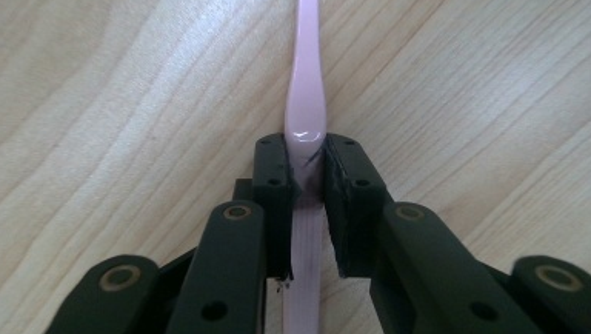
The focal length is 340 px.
Prompt: Could you estimate how far the pink toothbrush at column 307, row 99 is from the camera? [centimeters]
Response: From the lens, the pink toothbrush at column 307, row 99 is about 9.3 cm away.

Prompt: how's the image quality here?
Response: A bit soft and grainy, but readable.

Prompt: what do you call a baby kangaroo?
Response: A joey

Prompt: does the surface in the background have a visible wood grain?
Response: Yes, it has a light wood grain running diagonally.

Prompt: Compare the depth of pixel column 447, row 168 and pixel column 299, row 74. Which is farther?
Response: Given pixel column 447, row 168 and pixel column 299, row 74, the farther one from the lens is pixel column 447, row 168.

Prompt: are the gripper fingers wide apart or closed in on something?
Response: They're closed in on a slim pink handle.

